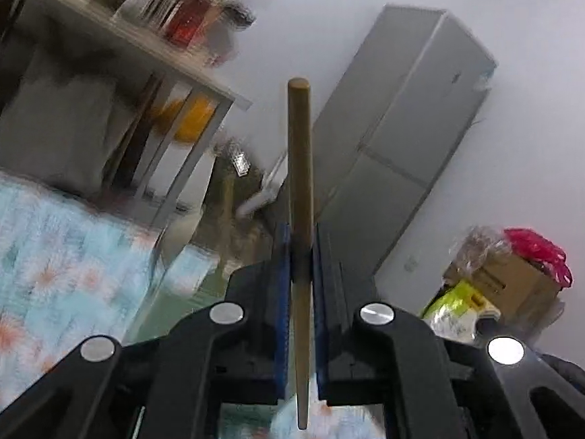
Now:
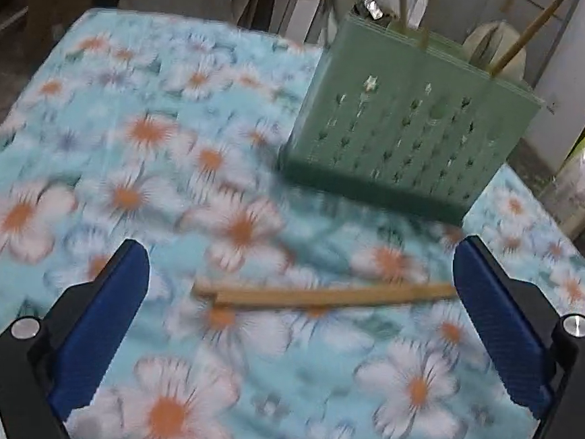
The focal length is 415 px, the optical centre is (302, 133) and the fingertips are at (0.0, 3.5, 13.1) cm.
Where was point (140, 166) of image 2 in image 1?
out of view
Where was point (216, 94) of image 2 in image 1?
[61, 296]
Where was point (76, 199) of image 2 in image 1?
out of view
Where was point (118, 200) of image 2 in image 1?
out of view
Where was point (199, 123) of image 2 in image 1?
[43, 328]
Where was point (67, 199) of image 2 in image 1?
out of view
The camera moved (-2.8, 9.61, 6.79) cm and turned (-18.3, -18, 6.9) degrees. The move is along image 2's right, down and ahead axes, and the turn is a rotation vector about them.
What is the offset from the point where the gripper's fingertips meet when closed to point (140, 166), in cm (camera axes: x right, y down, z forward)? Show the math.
In image 1: out of view, so can't triangulate
Depth ≈ 25.5 cm
Right of the camera ≈ -10.5 cm
Down from the camera ≈ 2.2 cm
From the fingertips = (right, down, depth) − fingertips = (-10.5, 2.2, 25.5) − (0.0, 3.5, 13.1) = (-10.5, -1.3, 12.4) cm
Between the fingers? no
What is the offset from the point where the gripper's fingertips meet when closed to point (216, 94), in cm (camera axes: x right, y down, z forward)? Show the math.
In image 1: (61, 296)
Lens distortion: too large to triangulate
Depth ≈ 37.8 cm
Right of the camera ≈ -8.0 cm
Down from the camera ≈ -3.6 cm
From the fingertips = (right, down, depth) − fingertips = (-8.0, -3.6, 37.8) − (0.0, 3.5, 13.1) = (-8.0, -7.1, 24.7) cm
Between the fingers? no
